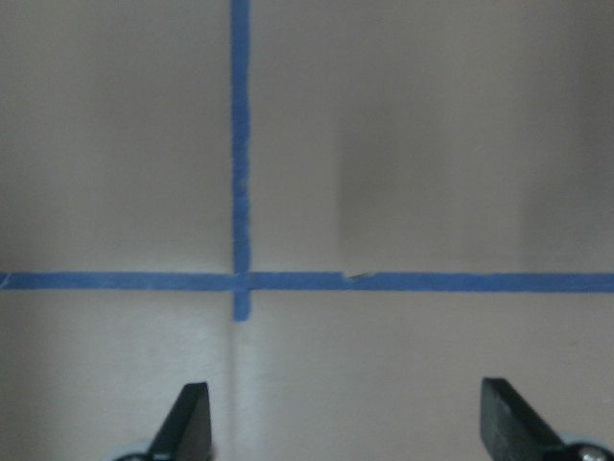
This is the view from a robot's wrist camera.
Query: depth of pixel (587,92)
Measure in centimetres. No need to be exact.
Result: 21 centimetres
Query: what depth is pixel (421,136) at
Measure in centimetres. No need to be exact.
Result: 22 centimetres
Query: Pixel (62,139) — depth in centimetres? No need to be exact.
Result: 24 centimetres
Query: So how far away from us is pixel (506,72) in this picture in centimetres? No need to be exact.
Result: 22 centimetres
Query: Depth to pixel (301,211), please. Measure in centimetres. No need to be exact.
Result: 23 centimetres
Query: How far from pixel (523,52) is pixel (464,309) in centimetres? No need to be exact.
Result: 13 centimetres
